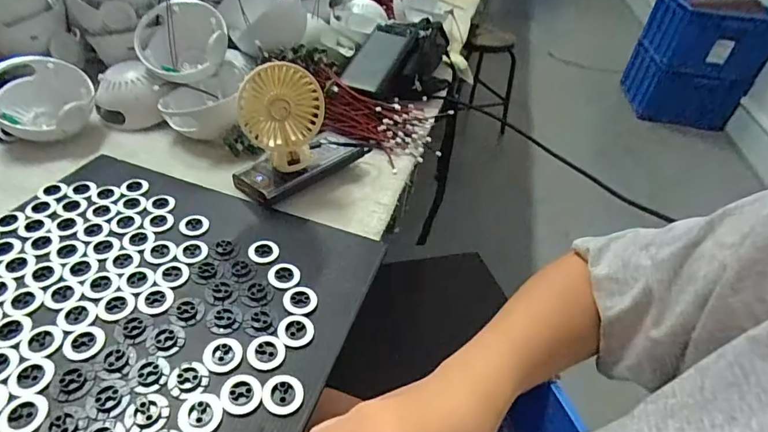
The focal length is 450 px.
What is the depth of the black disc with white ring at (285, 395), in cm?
31.8
